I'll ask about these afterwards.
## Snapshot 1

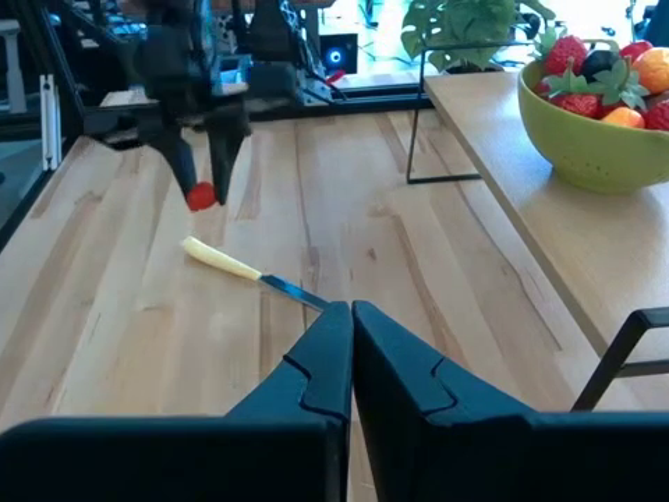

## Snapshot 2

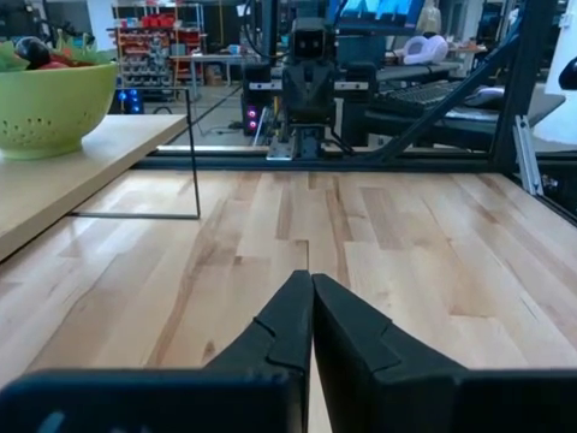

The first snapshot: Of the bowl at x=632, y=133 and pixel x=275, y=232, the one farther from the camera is pixel x=275, y=232.
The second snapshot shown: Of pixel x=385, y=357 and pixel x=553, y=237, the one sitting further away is pixel x=553, y=237.
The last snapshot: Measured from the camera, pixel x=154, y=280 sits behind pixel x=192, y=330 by 4.7 cm.
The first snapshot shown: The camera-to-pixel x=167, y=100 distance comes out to 35.0 cm.
